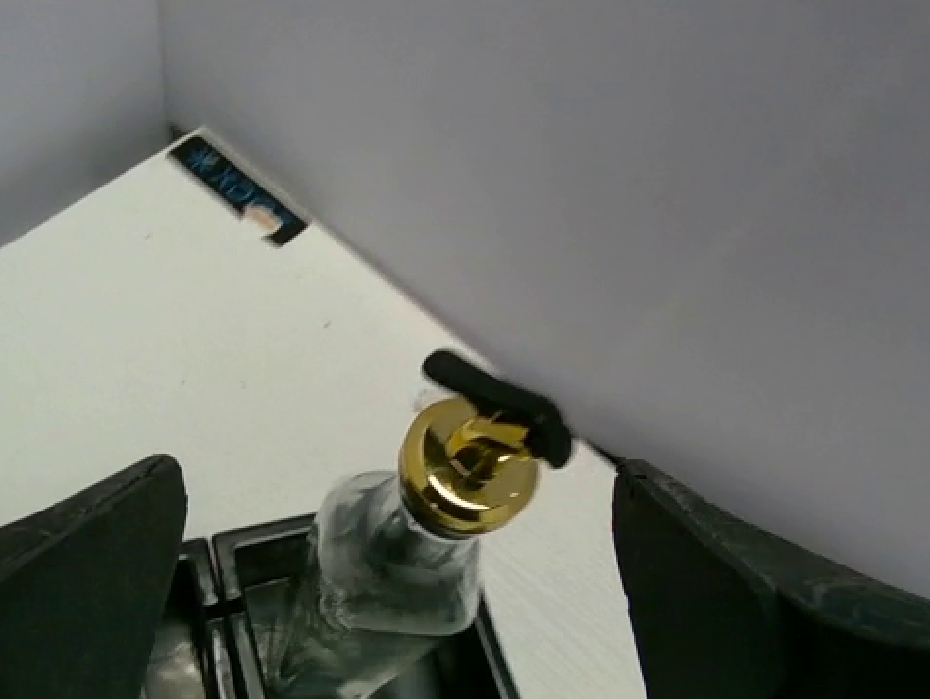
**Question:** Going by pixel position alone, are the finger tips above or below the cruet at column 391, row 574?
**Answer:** above

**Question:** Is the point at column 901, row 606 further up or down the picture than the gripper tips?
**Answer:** down

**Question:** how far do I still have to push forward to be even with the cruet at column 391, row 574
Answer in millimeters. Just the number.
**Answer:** 24

